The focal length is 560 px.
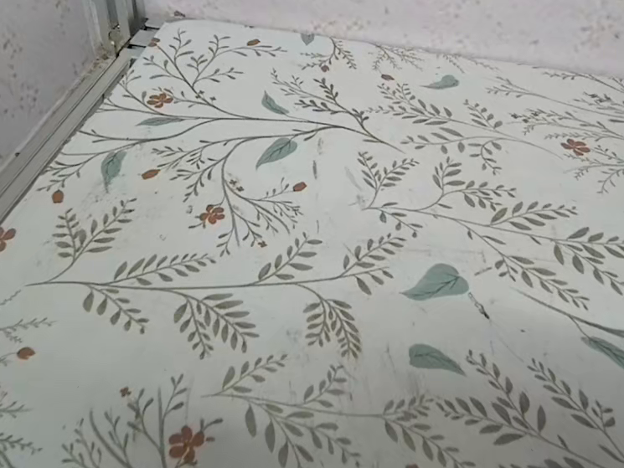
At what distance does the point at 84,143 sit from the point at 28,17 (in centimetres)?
12.3

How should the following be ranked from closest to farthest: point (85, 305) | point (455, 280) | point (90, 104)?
point (85, 305) < point (455, 280) < point (90, 104)

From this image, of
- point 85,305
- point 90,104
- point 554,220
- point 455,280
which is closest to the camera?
point 85,305

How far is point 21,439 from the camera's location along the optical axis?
8.41 inches

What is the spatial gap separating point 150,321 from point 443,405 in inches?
5.04

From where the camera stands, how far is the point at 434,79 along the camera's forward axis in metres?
0.39

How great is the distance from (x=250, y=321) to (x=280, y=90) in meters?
0.18

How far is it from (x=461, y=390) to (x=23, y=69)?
1.134ft

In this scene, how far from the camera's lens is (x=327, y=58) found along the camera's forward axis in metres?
0.40

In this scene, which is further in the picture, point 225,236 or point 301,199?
point 301,199

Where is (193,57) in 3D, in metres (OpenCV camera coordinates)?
(-0.087, -0.121, 0.396)

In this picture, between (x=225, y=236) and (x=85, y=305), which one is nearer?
(x=85, y=305)

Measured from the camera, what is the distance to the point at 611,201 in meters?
0.32

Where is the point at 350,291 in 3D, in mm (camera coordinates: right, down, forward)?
(16, 24, 269)

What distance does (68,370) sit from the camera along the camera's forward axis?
9.18 inches

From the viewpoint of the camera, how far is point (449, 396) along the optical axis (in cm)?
23.8

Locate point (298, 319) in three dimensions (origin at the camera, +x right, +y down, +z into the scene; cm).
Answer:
(-0.7, 3.5, 25.7)

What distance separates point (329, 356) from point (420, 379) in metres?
0.04

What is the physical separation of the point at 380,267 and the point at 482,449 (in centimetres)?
8.7

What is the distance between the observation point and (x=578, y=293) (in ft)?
0.90

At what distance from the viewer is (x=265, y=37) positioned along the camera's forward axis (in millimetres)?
420

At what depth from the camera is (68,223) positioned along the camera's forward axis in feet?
0.94
